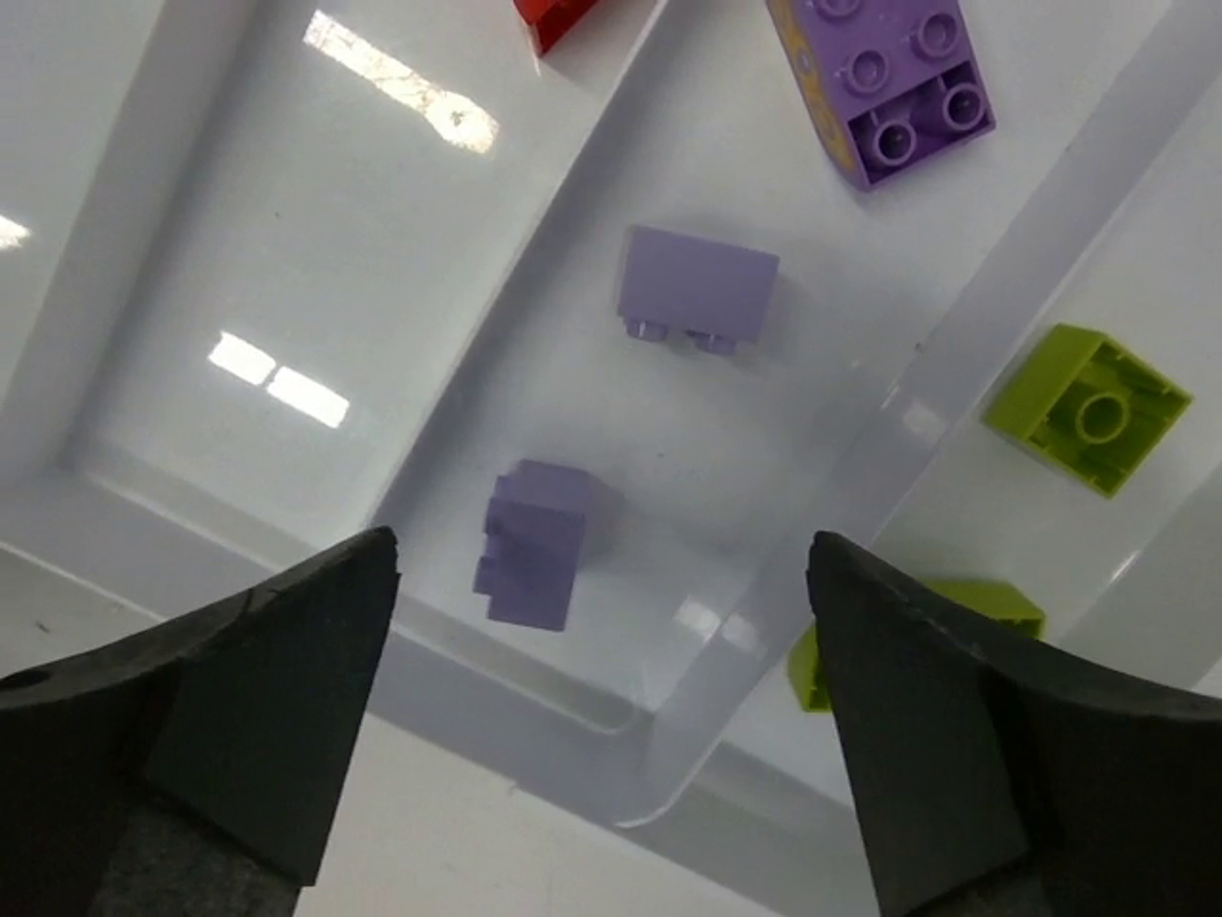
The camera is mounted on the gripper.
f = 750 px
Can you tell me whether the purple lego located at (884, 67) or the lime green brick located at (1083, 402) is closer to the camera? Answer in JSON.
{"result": "purple lego"}
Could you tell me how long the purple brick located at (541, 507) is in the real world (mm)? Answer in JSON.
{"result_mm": 42}
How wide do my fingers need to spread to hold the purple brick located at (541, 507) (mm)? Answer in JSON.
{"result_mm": 22}
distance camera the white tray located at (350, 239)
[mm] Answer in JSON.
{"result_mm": 183}
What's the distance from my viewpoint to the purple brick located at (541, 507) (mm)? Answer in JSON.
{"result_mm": 174}
